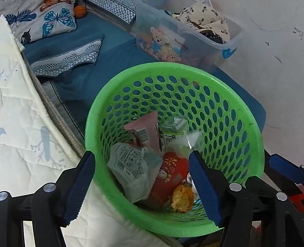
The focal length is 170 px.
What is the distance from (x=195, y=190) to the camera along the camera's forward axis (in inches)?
11.48

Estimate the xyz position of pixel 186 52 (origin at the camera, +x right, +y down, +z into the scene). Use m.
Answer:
(0.131, -0.260, 0.594)

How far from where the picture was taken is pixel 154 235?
0.163 meters

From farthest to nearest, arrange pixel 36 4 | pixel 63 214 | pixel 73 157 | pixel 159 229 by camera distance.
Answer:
pixel 36 4 → pixel 73 157 → pixel 159 229 → pixel 63 214

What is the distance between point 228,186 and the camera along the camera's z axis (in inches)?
3.13

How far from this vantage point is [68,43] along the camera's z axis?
0.718m

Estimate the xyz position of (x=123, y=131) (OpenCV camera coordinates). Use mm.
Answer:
(-59, 16, 366)

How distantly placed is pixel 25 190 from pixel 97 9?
1.060 m

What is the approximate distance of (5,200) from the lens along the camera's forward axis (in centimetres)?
5.6

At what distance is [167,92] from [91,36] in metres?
0.668

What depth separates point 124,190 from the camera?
232 millimetres

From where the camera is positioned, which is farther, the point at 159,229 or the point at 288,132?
the point at 288,132

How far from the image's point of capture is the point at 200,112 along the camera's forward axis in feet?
1.156

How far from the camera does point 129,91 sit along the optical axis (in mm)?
279

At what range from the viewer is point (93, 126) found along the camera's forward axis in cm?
20.1

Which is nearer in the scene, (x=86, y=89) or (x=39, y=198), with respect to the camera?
(x=39, y=198)

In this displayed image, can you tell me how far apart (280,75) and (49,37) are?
1.176m

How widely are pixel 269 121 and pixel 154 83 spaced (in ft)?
2.596

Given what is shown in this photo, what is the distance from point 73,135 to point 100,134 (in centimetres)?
3.8

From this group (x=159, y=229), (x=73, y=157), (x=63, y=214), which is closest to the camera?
(x=63, y=214)

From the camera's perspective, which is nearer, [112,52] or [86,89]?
[86,89]

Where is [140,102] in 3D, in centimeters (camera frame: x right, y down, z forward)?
(-2.2, -4.0, 32.9)

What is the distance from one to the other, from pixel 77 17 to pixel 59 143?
992 millimetres
